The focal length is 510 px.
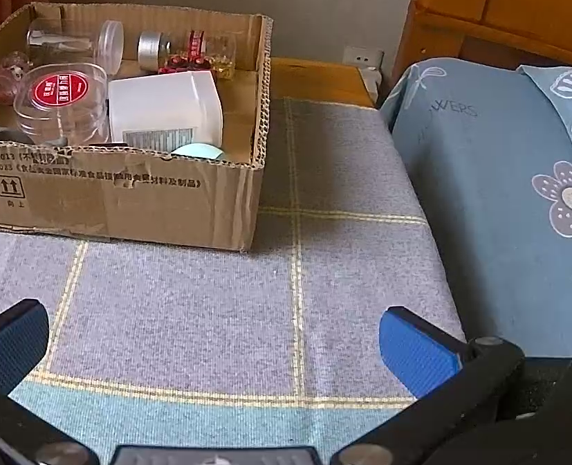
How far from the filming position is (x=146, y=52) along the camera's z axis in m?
0.451

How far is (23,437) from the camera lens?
59 millimetres

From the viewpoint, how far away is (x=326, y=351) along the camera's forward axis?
0.313 m

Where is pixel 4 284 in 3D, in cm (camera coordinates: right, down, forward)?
(-18.3, 3.8, 30.2)

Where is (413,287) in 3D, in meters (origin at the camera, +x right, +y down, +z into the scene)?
(0.091, 0.040, 0.358)

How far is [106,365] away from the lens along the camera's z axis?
28.1 cm

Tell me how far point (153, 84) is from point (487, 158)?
1.569ft

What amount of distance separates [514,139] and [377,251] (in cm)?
45.5

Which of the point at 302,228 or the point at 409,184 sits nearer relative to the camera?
the point at 302,228

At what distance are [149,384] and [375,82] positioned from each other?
3.034 ft

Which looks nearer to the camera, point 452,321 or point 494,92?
point 452,321

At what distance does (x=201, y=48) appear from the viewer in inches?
17.95

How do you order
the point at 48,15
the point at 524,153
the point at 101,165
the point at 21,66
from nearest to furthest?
the point at 101,165, the point at 21,66, the point at 48,15, the point at 524,153

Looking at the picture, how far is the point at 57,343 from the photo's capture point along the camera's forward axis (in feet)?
0.929

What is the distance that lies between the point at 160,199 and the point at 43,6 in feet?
0.970

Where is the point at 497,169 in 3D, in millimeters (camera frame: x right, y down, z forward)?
(289, -80, 655)

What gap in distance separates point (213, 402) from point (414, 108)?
0.667 m

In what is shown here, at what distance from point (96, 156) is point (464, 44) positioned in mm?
752

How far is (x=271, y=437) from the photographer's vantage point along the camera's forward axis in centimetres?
26.8

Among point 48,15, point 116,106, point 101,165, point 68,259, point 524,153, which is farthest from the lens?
point 524,153

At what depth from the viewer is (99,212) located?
32.0 cm

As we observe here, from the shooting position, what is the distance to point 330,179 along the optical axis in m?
0.425

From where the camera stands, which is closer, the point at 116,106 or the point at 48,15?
the point at 116,106
